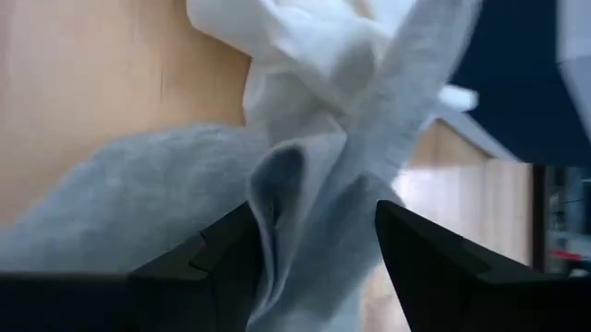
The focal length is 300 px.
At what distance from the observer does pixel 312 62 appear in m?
0.125

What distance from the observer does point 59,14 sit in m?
0.100

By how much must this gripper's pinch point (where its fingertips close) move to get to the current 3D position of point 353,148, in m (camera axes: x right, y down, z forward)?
(0.013, -0.026, 0.009)

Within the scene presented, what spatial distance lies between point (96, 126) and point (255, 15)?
0.242ft

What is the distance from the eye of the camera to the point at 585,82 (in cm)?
15.0

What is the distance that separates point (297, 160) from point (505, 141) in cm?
25.0

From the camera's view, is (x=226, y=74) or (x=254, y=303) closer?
(x=254, y=303)

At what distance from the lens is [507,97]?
18.9 centimetres

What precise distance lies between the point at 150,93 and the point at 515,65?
0.623 ft

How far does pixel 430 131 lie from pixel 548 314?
9.24 inches

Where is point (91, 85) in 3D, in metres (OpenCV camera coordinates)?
(-0.072, -0.029, 0.106)

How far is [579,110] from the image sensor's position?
0.175 meters

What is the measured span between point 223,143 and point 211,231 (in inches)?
2.02

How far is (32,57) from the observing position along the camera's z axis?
96mm

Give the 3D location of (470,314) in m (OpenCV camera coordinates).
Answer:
(0.036, 0.030, 0.060)

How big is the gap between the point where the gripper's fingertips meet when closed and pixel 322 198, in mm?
8

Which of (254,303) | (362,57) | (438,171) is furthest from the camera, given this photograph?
(438,171)

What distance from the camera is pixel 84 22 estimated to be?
10.5 centimetres

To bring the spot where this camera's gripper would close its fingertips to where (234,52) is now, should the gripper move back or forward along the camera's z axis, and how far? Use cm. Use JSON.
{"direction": "forward", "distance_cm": 3.3}

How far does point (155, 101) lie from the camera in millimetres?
120

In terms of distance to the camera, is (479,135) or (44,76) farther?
(479,135)

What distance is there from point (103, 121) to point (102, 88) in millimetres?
12

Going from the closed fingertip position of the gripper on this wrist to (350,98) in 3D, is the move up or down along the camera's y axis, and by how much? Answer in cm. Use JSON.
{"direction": "up", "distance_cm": 4.8}

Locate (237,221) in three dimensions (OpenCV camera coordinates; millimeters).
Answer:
(-15, 15, 81)

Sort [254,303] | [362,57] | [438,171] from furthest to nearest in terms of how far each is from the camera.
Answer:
[438,171], [362,57], [254,303]

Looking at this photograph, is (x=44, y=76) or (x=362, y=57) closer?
(x=44, y=76)

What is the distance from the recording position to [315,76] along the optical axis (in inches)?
4.96
